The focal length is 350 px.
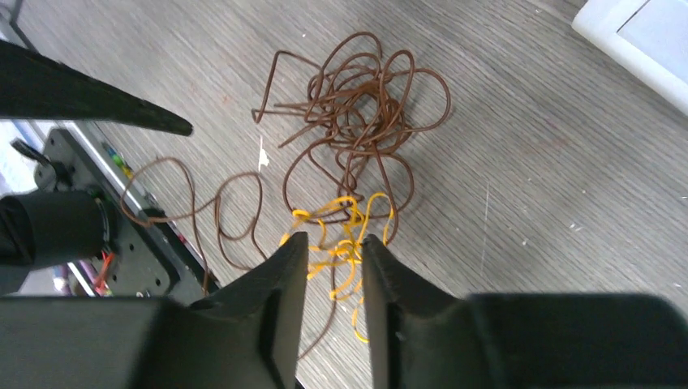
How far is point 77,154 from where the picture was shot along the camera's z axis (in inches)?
12.55

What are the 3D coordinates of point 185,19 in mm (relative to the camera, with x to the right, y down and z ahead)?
(-115, -134, 259)

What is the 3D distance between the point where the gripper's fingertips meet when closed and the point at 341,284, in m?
0.08

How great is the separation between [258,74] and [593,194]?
20.5 centimetres

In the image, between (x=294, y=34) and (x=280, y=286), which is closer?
(x=280, y=286)

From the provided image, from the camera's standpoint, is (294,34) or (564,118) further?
(294,34)

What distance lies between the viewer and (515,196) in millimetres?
176

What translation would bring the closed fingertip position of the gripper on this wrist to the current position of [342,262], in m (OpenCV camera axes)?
(0.005, 0.022, 0.072)

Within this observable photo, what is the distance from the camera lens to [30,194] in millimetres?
268

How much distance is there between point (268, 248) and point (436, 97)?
5.78 inches

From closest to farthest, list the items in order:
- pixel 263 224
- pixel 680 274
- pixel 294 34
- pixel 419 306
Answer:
pixel 419 306, pixel 680 274, pixel 294 34, pixel 263 224

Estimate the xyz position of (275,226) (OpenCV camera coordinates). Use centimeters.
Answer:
(-4.4, 1.9, 24.1)

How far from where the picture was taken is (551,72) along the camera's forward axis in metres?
0.17

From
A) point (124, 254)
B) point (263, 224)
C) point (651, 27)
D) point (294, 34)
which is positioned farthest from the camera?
point (124, 254)

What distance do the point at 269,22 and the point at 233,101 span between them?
0.192ft

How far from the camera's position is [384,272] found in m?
0.10

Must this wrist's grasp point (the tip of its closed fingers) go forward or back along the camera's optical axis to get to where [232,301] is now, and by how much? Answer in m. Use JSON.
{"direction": "back", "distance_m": 0.074}

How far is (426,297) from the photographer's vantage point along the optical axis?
0.08 m

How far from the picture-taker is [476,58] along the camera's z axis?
0.18 metres

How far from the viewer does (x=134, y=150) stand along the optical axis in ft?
0.98

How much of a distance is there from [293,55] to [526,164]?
0.496 ft

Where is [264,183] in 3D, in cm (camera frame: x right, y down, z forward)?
(-5.2, -1.1, 24.2)

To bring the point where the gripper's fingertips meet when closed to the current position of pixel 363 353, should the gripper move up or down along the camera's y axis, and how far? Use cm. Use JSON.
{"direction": "down", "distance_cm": 8.0}

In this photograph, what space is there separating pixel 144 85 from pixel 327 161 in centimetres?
18.0

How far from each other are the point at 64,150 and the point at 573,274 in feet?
1.35

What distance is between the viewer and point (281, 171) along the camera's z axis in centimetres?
23.5

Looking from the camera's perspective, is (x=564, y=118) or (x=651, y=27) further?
(x=564, y=118)
